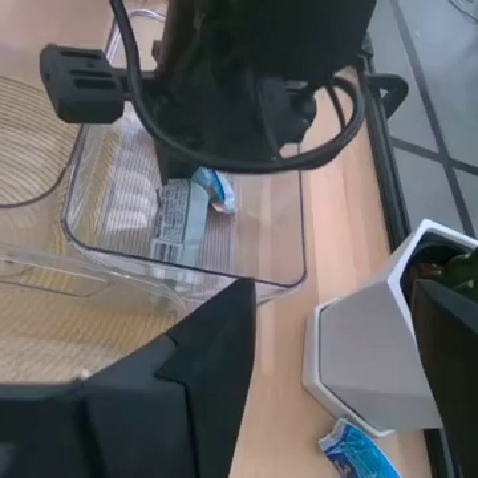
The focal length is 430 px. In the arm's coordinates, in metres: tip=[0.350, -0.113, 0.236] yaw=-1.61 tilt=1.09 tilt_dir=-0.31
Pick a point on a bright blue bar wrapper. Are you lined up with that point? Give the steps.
Bright blue bar wrapper: at (355, 456)
Going straight down, the gripper lands at: (145, 467)
Offset right in the picture: about 0.150 m
Offset up in the picture: about 0.016 m
Picture right, in the arm's axes = (cos(yaw), sin(yaw)) = (cos(-1.61), sin(-1.61)) = (-0.039, -0.999)
Picture up, in the arm's axes = (-sin(yaw), cos(yaw)) = (0.999, -0.039)
Move = offset right * picture right + offset up * picture up = 0.150 * (-0.039, -0.999) + 0.016 * (0.999, -0.039) = (0.010, -0.150) m
New position = tip + move = (0.350, -0.113) + (0.010, -0.150) = (0.360, -0.263) m
Distance to move = sqrt(0.010^2 + (-0.150)^2) = 0.150 m
Lined up (within 0.02 m)? 0.150 >= 0.02, so no
